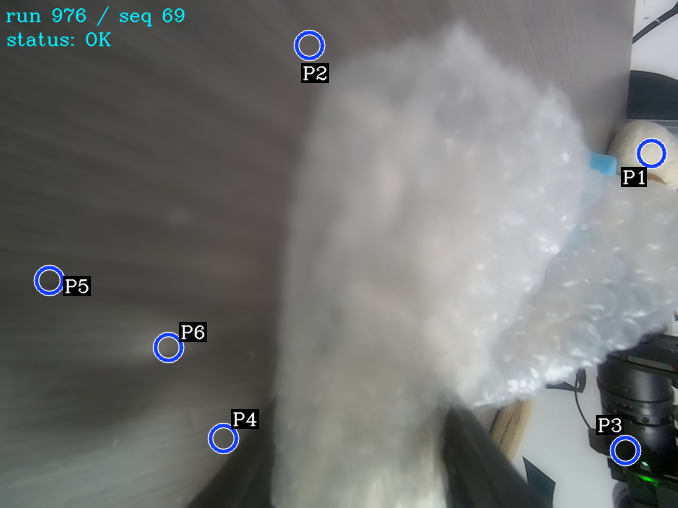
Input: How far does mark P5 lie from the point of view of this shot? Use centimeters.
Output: 6.4cm
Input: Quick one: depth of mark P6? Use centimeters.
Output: 8.4cm
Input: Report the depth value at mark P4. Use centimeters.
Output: 10.8cm
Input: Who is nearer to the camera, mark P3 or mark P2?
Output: Mark P2
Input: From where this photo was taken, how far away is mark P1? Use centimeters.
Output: 35.7cm
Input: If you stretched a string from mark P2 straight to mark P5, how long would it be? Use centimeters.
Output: 8.0cm
